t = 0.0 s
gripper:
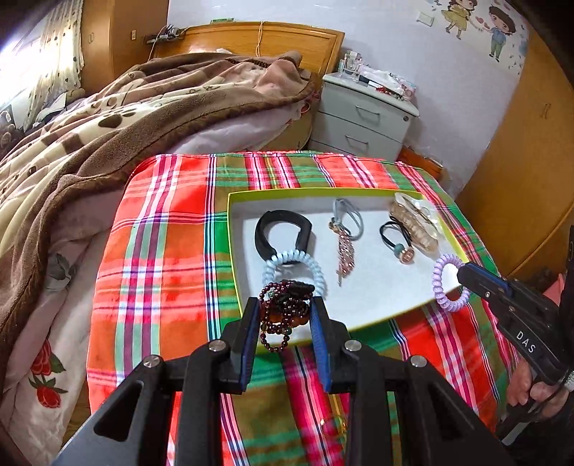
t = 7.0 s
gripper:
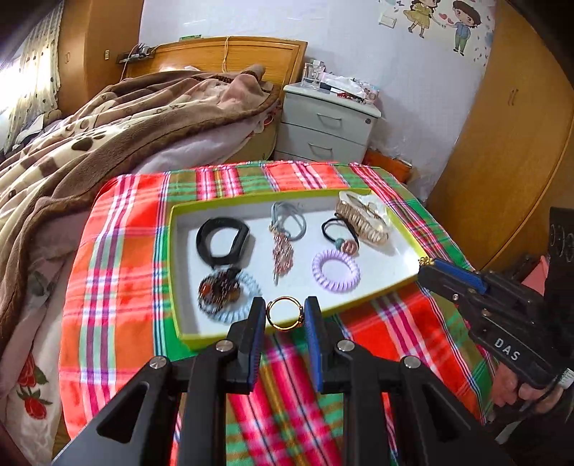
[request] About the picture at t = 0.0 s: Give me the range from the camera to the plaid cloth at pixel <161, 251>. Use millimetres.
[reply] ~192 mm
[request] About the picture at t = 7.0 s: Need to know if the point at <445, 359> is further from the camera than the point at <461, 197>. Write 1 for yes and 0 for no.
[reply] 0
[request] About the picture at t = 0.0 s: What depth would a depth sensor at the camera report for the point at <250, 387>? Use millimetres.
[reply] ~136 mm
